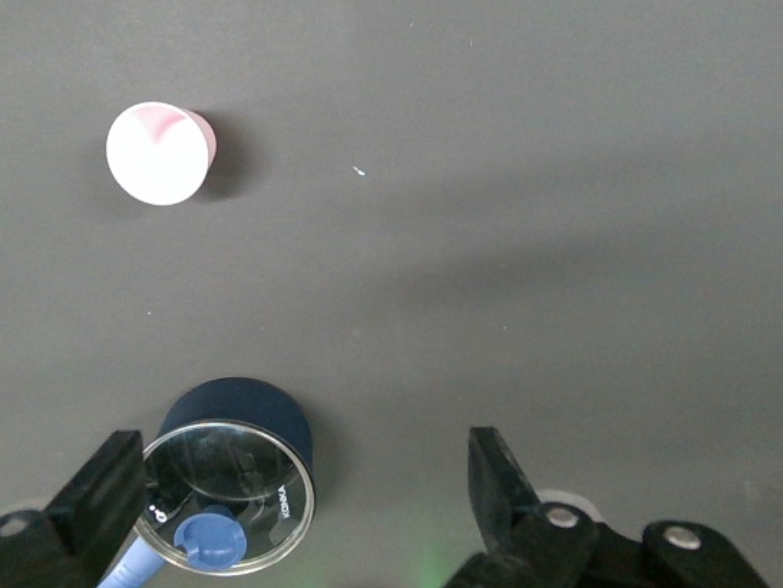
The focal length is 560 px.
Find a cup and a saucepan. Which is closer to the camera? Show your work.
Cup: pixel (159, 151), depth: about 42.4 cm
Saucepan: pixel (234, 472), depth: about 52.6 cm
Depths: 42.4 < 52.6
Closer to the camera: cup
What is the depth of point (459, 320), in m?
0.55
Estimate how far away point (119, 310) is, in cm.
53.7
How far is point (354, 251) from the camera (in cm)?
52.5
